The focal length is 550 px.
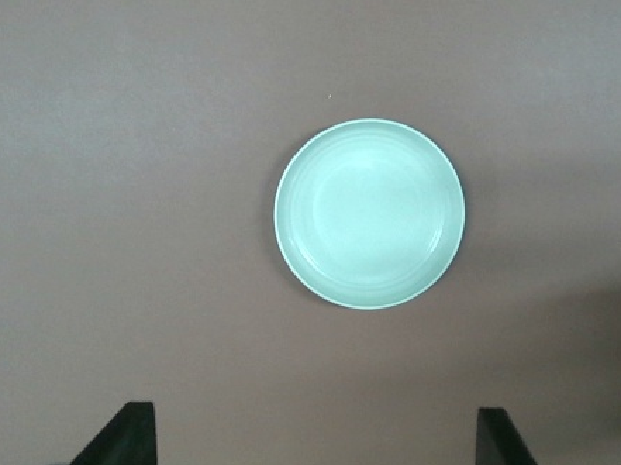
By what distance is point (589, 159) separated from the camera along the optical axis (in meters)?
0.52

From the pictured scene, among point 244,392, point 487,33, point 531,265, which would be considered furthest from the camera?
point 244,392

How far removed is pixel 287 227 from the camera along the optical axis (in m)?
0.54

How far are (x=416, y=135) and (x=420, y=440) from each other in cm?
32.2

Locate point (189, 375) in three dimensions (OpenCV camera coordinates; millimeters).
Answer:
(-126, 150, 583)

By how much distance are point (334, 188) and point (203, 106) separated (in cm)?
14.9

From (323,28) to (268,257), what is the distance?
228 millimetres

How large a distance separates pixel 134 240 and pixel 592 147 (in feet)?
1.52

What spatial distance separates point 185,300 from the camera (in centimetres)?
57.1

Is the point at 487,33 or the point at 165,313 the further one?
the point at 165,313

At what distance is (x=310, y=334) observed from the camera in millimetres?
569

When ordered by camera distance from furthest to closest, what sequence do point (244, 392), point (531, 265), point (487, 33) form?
point (244, 392), point (531, 265), point (487, 33)

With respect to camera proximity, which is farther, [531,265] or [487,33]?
[531,265]

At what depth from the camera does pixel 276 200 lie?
0.54 m

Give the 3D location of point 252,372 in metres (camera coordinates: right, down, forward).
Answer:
(-0.060, 0.147, 0.578)

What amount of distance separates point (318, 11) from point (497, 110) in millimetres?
195

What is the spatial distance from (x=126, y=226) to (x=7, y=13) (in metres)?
0.23

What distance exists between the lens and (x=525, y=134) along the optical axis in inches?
20.46

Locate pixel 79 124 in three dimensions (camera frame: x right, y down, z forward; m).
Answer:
(-0.224, -0.105, 0.548)

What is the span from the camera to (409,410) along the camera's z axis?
57.4 centimetres

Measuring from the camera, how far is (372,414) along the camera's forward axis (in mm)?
577

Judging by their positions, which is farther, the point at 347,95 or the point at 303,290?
the point at 303,290

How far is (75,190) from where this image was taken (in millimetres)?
559
